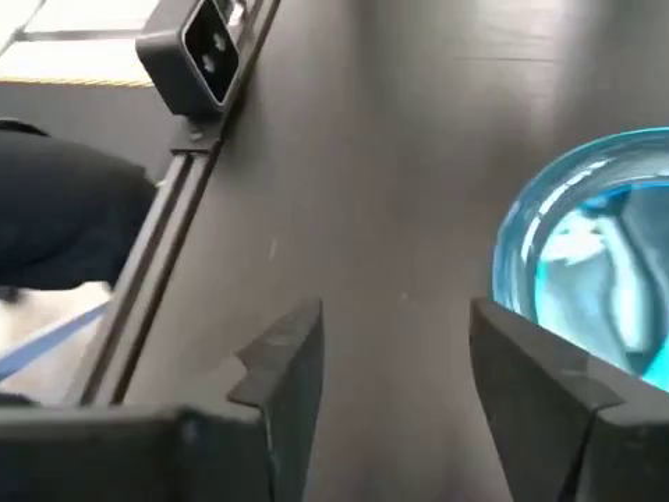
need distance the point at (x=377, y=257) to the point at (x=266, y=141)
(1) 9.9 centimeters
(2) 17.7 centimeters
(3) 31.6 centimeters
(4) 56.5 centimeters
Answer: (1) 9.9 centimeters
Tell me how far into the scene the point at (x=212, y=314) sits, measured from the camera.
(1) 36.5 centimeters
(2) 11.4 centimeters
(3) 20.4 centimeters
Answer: (3) 20.4 centimeters
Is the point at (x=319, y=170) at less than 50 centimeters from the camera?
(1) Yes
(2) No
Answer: (1) Yes
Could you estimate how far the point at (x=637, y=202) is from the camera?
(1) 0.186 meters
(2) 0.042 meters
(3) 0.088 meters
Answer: (1) 0.186 meters
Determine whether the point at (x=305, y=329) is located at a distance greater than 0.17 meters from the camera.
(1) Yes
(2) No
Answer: (2) No
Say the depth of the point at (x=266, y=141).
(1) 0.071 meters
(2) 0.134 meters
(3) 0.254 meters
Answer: (3) 0.254 meters
